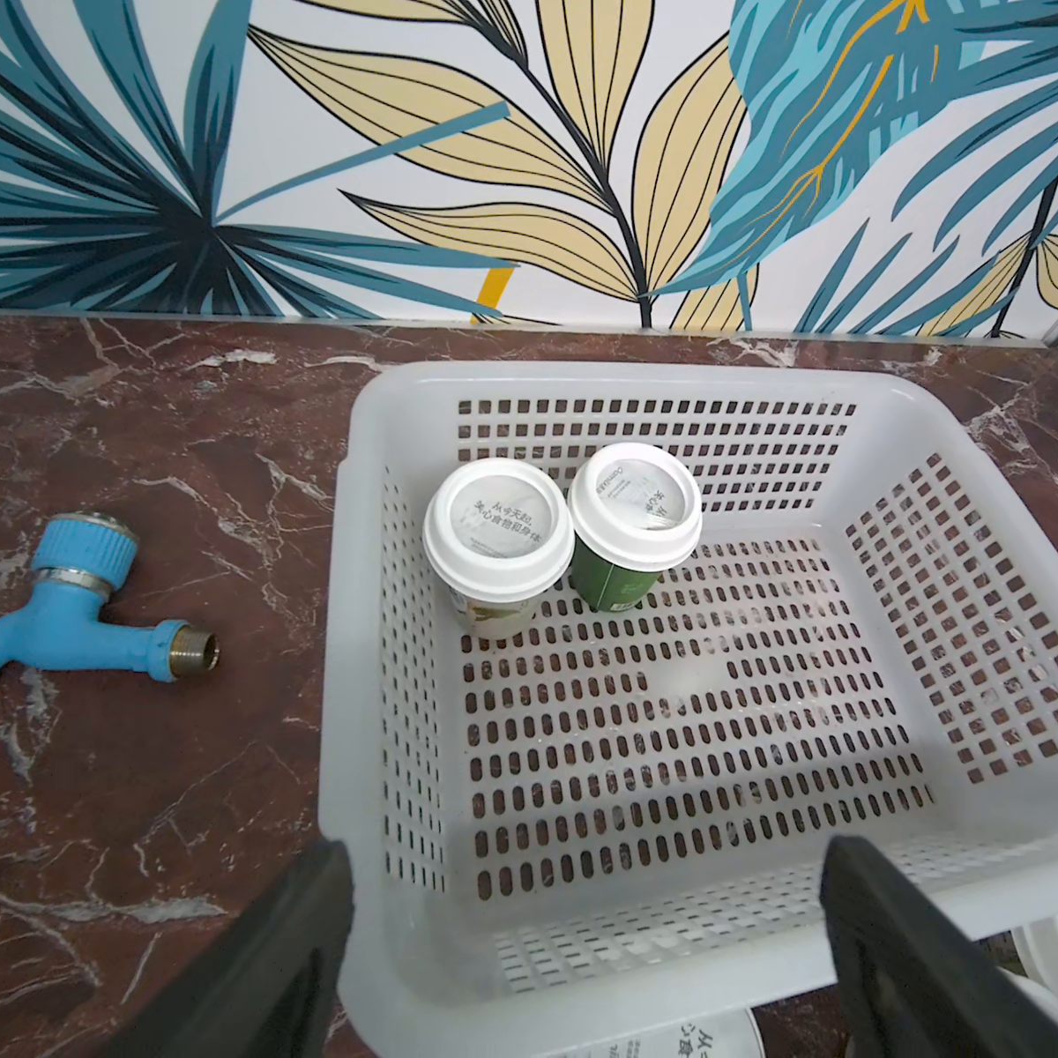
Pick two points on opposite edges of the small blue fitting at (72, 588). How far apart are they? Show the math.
Real size ≈ 7.1 cm
Edge pixels: (69, 514), (77, 670)
Size in pixels = √((77 - 69)² + (670 - 514)²) = 156 px
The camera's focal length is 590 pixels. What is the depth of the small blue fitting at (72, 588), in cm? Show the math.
Depth = focal length · real size / size in pixels = 590 · 7.1 / 156 = 26.9 cm
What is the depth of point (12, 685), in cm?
27.8
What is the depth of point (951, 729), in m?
0.339
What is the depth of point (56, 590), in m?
0.279
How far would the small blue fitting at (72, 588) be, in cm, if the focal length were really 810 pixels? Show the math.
Depth = focal length · real size / size in pixels = 810 · 7.1 / 156 = 36.9 cm
